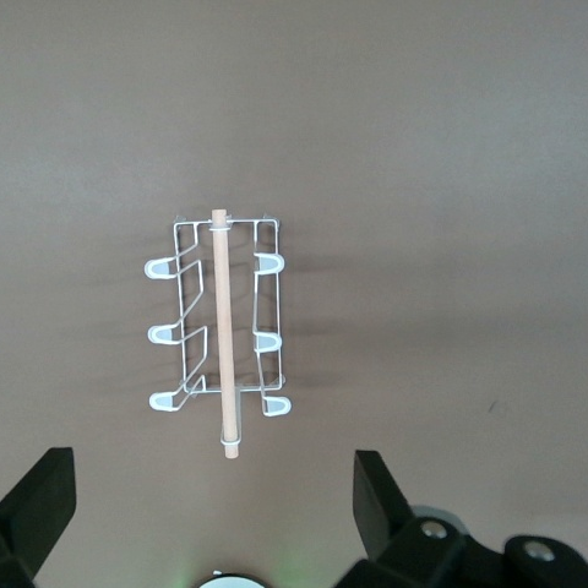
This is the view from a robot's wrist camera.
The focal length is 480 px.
What is the projected distance from the fingertips to the cup holder at (267, 263) along the approach direction in cm?
36.9 cm
How much do the fingers need to go left or right to get in line with the cup holder at (267, 263) in cm?
right: 3.6 cm
